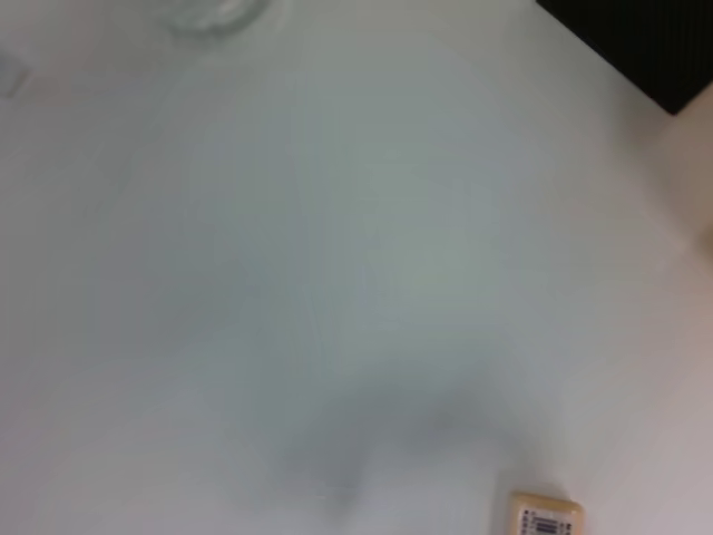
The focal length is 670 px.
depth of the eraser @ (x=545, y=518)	221 mm.
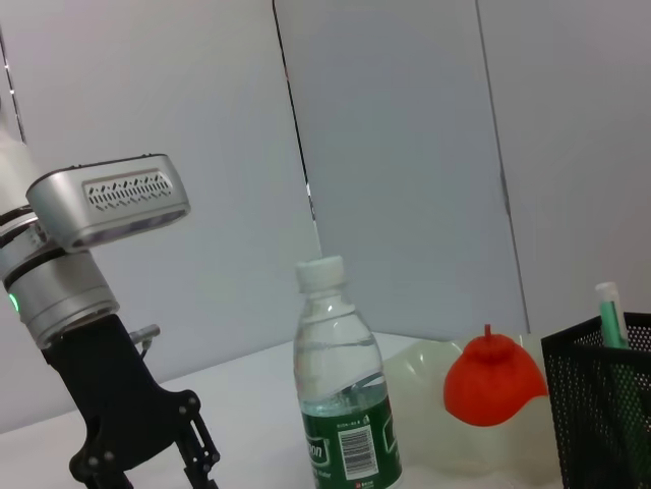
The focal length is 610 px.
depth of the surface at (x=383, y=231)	882 mm.
